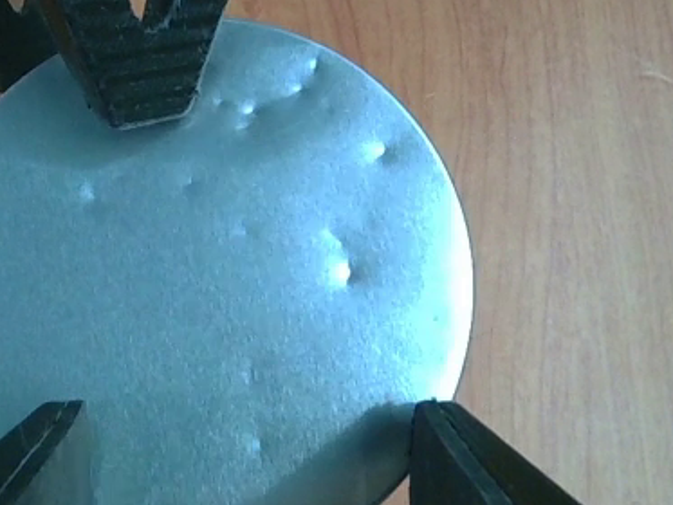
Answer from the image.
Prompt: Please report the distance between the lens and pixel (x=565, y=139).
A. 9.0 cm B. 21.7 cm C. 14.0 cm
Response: B. 21.7 cm

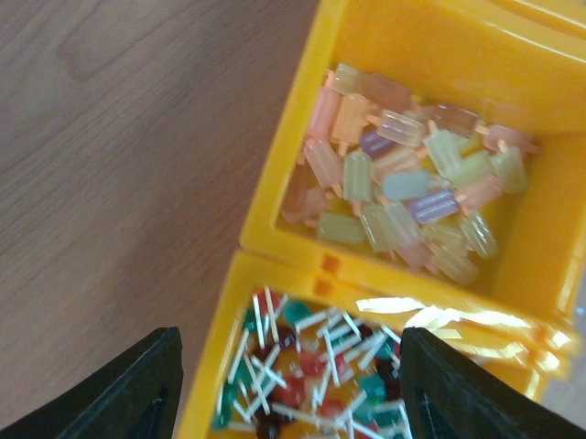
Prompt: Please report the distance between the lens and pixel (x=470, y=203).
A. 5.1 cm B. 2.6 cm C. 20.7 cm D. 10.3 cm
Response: C. 20.7 cm

